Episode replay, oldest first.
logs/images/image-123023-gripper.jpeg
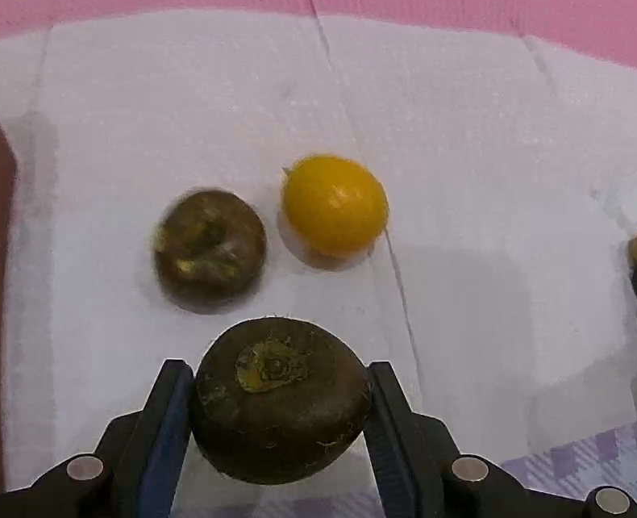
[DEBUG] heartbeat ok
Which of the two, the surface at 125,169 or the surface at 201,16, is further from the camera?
Of the surface at 125,169 and the surface at 201,16, the more remote from the camera is the surface at 201,16.
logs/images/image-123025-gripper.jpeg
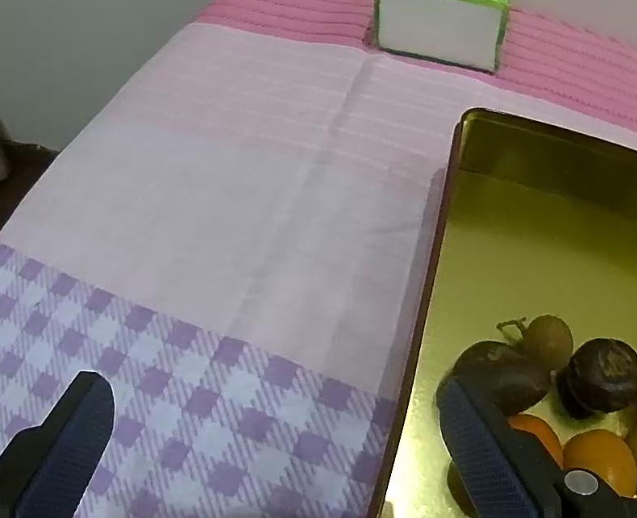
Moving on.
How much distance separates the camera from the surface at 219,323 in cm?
From where the picture was taken, the surface at 219,323 is about 23cm away.
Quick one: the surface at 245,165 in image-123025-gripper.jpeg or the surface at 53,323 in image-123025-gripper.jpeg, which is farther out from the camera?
Between the surface at 53,323 in image-123025-gripper.jpeg and the surface at 245,165 in image-123025-gripper.jpeg, the object deeper in the scene is the surface at 245,165 in image-123025-gripper.jpeg.
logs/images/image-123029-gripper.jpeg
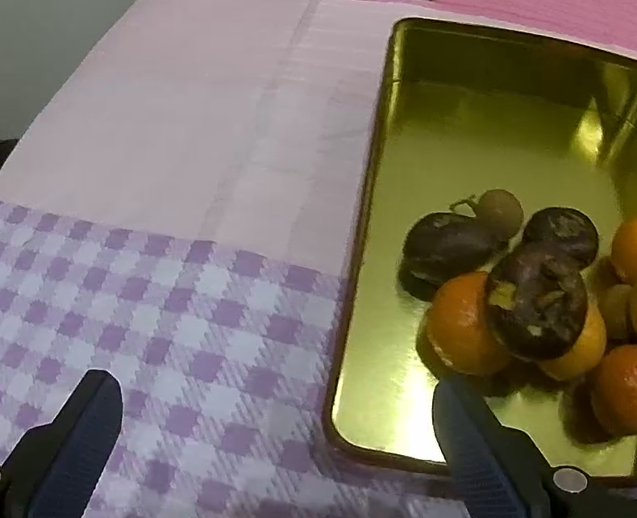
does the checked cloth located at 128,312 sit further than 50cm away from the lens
No
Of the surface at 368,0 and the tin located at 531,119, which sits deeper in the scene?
As for the surface at 368,0 and the tin located at 531,119, the farther away is the surface at 368,0.
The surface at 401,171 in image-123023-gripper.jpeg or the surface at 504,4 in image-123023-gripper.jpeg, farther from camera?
Of the pair the surface at 401,171 in image-123023-gripper.jpeg and the surface at 504,4 in image-123023-gripper.jpeg, the one farther out is the surface at 504,4 in image-123023-gripper.jpeg.
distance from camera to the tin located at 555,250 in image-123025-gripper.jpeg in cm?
The camera depth at the tin located at 555,250 in image-123025-gripper.jpeg is 25cm.
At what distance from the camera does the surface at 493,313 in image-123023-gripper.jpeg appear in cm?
The distance from the camera to the surface at 493,313 in image-123023-gripper.jpeg is 19cm.
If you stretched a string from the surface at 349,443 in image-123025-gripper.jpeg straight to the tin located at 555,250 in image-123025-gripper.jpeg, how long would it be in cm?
The actual distance between the surface at 349,443 in image-123025-gripper.jpeg and the tin located at 555,250 in image-123025-gripper.jpeg is close to 15cm.
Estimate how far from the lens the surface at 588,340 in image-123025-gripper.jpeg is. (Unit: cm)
The depth of the surface at 588,340 in image-123025-gripper.jpeg is 21cm.
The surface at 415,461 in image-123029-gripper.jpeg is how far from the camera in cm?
The surface at 415,461 in image-123029-gripper.jpeg has a depth from the camera of 14cm.
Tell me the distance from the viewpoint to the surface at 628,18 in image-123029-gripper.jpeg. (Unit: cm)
The z-distance from the camera to the surface at 628,18 in image-123029-gripper.jpeg is 34cm.
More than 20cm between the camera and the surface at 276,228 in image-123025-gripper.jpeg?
Yes
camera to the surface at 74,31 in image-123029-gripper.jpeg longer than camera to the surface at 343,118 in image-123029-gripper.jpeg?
Yes
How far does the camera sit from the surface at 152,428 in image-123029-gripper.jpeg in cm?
The surface at 152,428 in image-123029-gripper.jpeg has a depth from the camera of 20cm.
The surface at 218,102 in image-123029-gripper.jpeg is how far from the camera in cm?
The picture puts the surface at 218,102 in image-123029-gripper.jpeg at a depth of 30cm.
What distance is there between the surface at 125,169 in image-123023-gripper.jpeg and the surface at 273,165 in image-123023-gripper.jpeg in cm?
Taking depth into account, the surface at 125,169 in image-123023-gripper.jpeg and the surface at 273,165 in image-123023-gripper.jpeg are 6cm apart.
